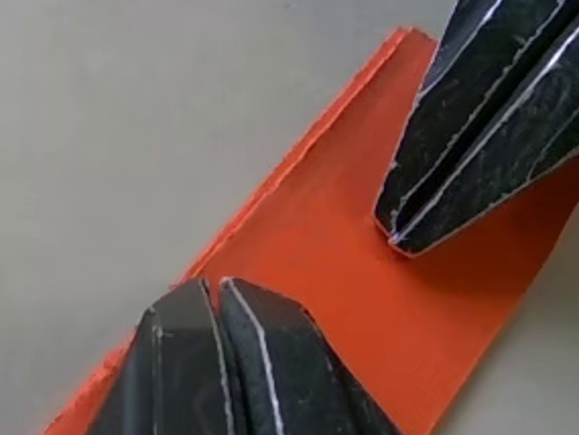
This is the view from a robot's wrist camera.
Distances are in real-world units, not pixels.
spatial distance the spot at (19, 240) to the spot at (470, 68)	6.5 cm.
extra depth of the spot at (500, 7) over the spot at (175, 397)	4.9 cm.
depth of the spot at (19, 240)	10.5 cm.
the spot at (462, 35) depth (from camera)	11.8 cm.
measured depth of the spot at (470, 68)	11.5 cm.
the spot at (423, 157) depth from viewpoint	11.8 cm.
